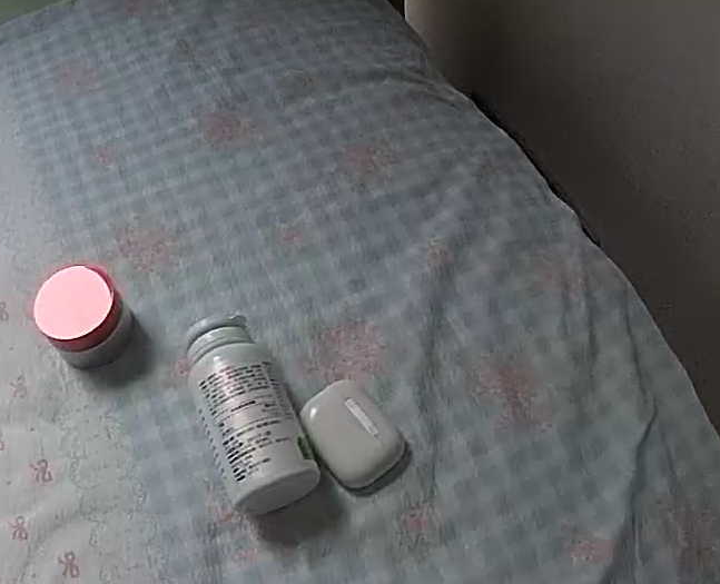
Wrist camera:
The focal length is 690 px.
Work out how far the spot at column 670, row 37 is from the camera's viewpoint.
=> 19.5 inches, roughly.
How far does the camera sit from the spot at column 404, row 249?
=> I'd estimate 17.9 inches.
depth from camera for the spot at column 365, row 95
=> Depth: 21.4 inches.
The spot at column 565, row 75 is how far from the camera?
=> Looks like 25.5 inches.
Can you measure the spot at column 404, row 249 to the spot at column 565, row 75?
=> About 13.0 inches.
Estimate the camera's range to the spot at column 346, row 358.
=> Depth: 16.1 inches.
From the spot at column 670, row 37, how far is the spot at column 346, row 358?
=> Roughly 15.0 inches in a straight line.
